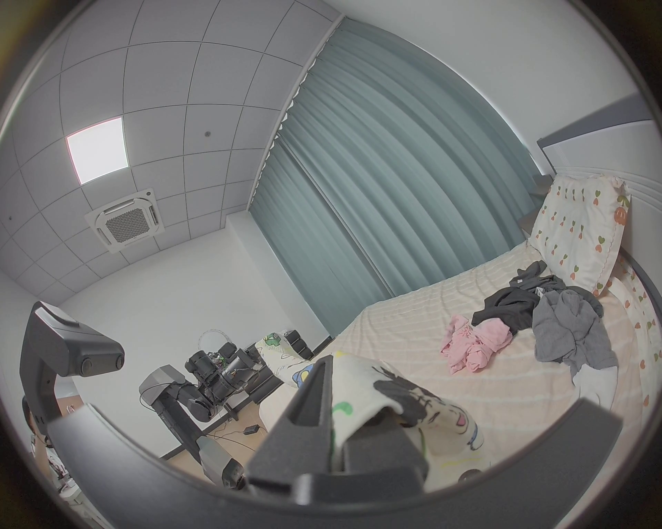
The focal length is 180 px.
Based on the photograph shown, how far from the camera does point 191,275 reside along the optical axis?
2.560m

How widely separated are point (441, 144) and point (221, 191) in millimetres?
2868

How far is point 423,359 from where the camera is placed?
2.135ft

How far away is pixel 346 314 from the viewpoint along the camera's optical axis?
2.514m

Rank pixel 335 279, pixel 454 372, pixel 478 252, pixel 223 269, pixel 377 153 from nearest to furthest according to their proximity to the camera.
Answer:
pixel 454 372
pixel 478 252
pixel 377 153
pixel 335 279
pixel 223 269

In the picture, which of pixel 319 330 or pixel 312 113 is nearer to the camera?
pixel 312 113

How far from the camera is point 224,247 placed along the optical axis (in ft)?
10.006

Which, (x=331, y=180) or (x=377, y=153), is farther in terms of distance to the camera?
(x=331, y=180)

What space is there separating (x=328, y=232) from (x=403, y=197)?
0.986m

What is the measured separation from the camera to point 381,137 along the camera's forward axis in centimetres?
130.1

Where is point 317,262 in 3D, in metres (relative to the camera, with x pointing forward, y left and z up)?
(2.495, 0.187, 0.028)

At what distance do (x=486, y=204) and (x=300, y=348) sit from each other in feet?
9.709

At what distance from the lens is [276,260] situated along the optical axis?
3.140 metres

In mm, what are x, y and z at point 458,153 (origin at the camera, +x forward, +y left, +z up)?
(1005, -949, 819)

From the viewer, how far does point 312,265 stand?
101.93 inches

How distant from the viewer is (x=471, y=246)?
1195 mm

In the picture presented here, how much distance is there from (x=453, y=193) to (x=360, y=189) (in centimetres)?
84.8

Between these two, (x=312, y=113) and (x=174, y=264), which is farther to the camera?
(x=174, y=264)

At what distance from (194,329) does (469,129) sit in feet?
12.949

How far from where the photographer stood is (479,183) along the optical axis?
100.1 cm

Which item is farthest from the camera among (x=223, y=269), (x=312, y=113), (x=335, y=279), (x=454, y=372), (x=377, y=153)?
(x=223, y=269)

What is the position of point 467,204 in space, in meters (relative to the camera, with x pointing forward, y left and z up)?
(1.112, -1.044, 0.461)

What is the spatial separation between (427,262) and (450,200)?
57.4cm
